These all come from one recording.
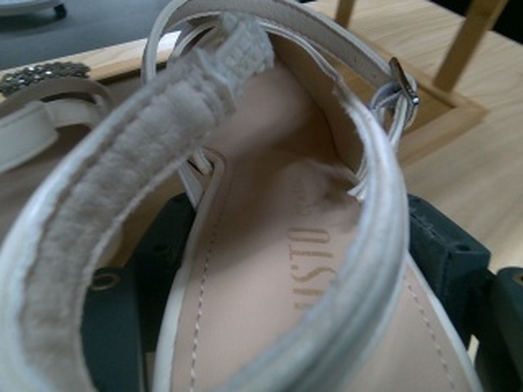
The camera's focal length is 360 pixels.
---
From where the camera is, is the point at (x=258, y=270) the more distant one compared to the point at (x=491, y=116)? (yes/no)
No.
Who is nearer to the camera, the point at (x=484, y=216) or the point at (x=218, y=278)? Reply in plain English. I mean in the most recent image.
The point at (x=218, y=278) is nearer the lens.
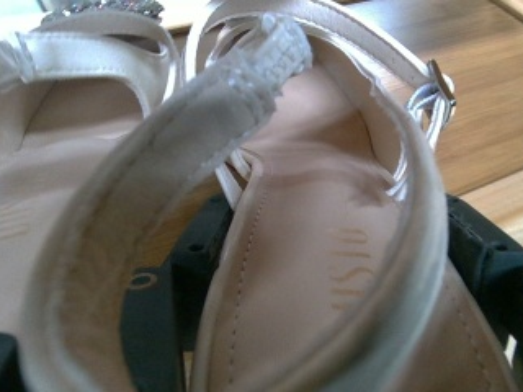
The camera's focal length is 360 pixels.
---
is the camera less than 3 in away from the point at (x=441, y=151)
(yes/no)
No.
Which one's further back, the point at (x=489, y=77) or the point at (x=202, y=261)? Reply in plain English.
I'd go with the point at (x=489, y=77).
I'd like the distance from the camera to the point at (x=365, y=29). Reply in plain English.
5.2 in.
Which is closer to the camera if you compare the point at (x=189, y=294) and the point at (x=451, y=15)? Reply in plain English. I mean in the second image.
The point at (x=189, y=294) is closer.
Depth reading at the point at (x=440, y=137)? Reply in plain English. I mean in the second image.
The point at (x=440, y=137) sits about 7.4 in away.
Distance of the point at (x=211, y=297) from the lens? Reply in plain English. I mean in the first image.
Somewhere near 2.7 in.
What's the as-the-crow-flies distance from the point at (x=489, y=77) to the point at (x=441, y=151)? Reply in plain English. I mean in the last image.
Best guess: 3.2 in.
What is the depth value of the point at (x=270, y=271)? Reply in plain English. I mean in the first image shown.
Looks like 3.0 in.
